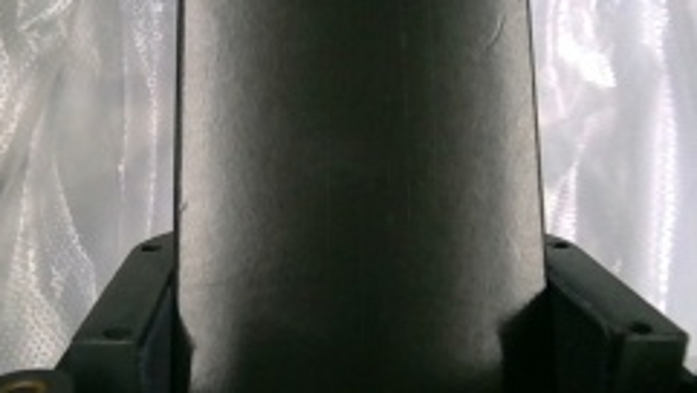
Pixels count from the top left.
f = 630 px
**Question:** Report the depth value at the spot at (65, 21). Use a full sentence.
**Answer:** The camera is separated from the spot at (65, 21) by 13.9 cm.

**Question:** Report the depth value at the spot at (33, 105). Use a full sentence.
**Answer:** The camera is separated from the spot at (33, 105) by 14.2 cm.

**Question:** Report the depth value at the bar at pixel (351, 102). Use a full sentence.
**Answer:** The camera is separated from the bar at pixel (351, 102) by 8.7 cm.

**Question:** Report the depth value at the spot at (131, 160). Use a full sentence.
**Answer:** The camera is separated from the spot at (131, 160) by 15.2 cm.

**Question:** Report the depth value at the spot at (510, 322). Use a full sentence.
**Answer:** The camera is separated from the spot at (510, 322) by 8.3 cm.

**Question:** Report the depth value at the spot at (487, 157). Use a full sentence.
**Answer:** The camera is separated from the spot at (487, 157) by 8.7 cm.

